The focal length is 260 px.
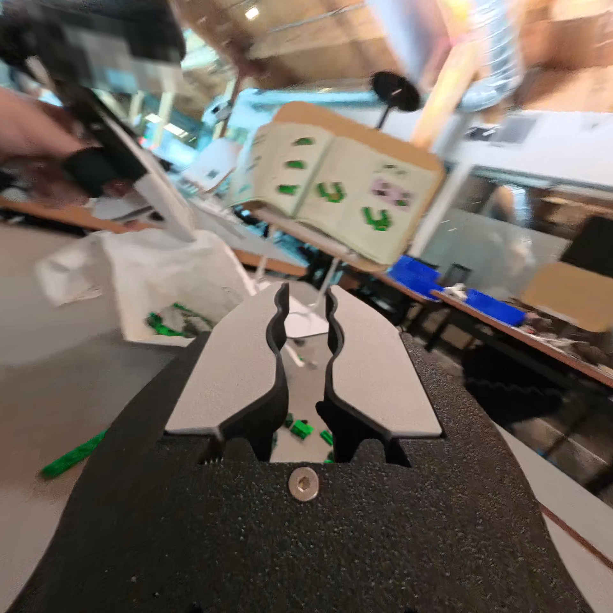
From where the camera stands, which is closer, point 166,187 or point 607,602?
point 166,187

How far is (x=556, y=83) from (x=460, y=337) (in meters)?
3.096

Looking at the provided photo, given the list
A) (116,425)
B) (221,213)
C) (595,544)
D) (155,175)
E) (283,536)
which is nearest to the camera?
(283,536)

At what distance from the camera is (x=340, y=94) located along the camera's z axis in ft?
12.803

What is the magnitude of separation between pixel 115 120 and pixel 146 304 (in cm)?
14.0

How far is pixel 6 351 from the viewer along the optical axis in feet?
0.662

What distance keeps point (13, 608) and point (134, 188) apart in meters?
0.226

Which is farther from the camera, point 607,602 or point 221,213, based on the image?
point 221,213

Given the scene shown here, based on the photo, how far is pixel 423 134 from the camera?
2.593m

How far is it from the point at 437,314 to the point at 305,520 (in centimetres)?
426.9

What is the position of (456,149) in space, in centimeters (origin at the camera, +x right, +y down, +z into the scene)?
(207.0, -217.2, 355.9)

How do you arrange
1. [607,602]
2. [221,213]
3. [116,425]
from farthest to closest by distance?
[221,213], [607,602], [116,425]

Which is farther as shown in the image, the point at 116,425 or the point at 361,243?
the point at 361,243

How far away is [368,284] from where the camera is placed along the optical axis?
1.988 meters

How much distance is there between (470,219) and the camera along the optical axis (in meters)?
3.479

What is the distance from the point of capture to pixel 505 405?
1.397 m

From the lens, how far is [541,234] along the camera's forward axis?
3.001m

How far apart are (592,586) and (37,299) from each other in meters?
0.605

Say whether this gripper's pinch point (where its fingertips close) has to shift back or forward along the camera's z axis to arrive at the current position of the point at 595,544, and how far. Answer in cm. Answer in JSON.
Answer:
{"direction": "forward", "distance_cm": 15.0}

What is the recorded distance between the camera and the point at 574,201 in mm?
2967

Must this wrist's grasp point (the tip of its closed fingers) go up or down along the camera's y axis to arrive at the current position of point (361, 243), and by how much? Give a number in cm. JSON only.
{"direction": "up", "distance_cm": 9.8}

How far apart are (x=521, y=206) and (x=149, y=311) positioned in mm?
4408

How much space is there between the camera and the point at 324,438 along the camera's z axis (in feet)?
0.857

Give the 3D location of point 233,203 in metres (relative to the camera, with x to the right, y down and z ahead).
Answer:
(-0.131, -0.183, 0.458)

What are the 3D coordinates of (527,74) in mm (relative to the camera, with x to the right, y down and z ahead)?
(2608, -2744, 3038)

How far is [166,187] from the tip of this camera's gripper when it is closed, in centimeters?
14.8

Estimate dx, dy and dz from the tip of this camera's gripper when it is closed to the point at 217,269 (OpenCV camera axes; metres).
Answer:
(-0.078, -0.022, 0.082)
